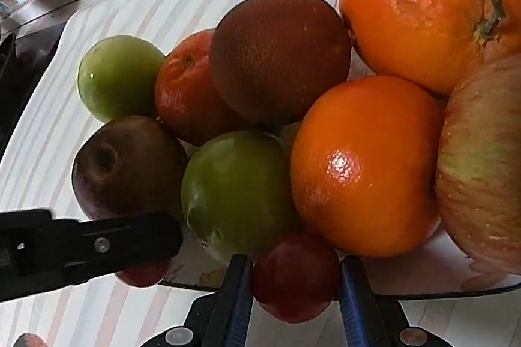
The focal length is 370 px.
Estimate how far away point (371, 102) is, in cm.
11.0
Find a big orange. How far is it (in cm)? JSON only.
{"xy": [365, 144], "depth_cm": 10.6}
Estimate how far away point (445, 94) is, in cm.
11.3
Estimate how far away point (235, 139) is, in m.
0.14
